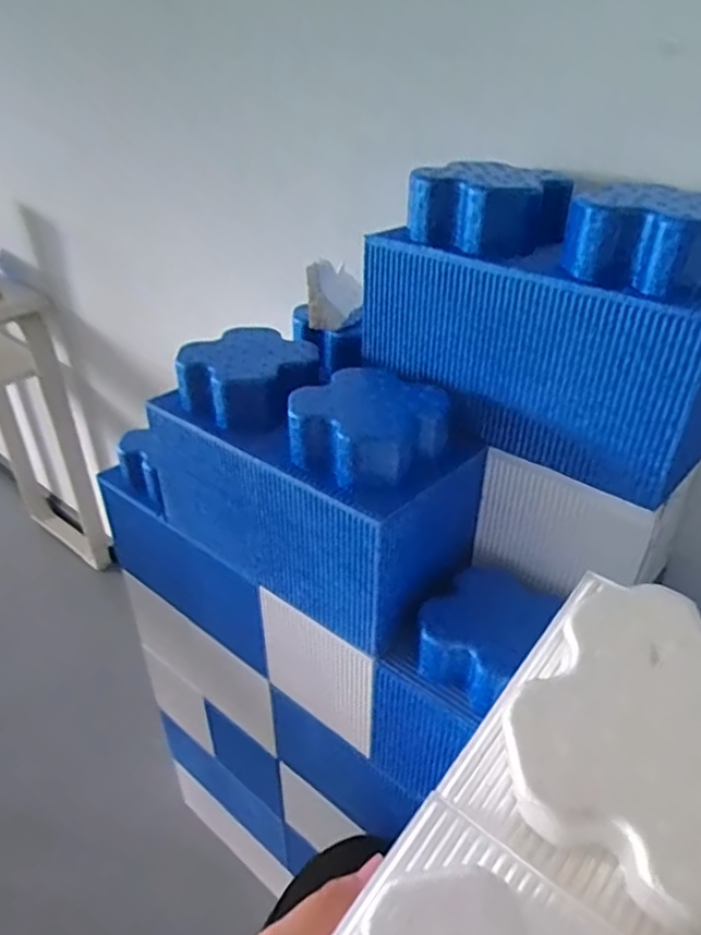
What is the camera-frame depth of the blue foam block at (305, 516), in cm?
61.9
